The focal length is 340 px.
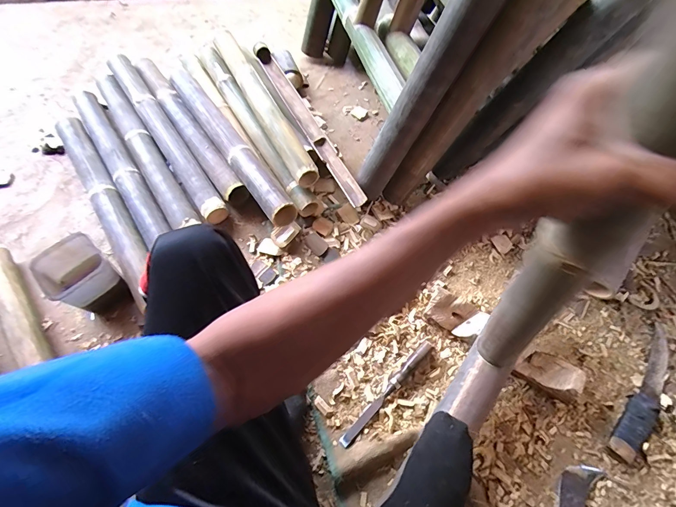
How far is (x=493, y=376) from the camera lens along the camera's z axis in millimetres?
560

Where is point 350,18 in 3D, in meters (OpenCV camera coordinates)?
(0.031, -0.560, 0.823)

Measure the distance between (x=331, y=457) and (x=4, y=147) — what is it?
3.767 feet

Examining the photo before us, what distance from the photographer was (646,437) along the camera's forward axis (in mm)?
594

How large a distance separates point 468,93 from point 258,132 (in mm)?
531

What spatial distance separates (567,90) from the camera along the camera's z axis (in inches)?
8.73

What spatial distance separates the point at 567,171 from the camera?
0.670ft

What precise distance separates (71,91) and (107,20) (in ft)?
1.21

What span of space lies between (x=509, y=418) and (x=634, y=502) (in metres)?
0.22

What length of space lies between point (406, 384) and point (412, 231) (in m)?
0.49

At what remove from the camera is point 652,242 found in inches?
32.33

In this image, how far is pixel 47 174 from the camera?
0.88 metres

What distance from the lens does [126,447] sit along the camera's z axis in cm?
19.1

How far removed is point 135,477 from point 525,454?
642mm

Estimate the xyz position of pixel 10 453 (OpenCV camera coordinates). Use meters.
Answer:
(-0.151, 0.092, 0.159)

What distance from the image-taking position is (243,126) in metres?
0.91

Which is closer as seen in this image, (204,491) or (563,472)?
(204,491)

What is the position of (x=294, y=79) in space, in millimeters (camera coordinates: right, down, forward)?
(-130, -524, 1037)

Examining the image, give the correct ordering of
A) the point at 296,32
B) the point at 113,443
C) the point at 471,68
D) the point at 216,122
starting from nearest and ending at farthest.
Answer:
the point at 113,443 < the point at 471,68 < the point at 216,122 < the point at 296,32

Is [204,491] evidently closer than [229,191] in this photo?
Yes

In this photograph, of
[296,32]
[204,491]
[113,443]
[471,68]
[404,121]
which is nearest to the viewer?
[113,443]

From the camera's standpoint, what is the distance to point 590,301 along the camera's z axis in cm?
73.1

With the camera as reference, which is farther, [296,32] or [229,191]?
[296,32]
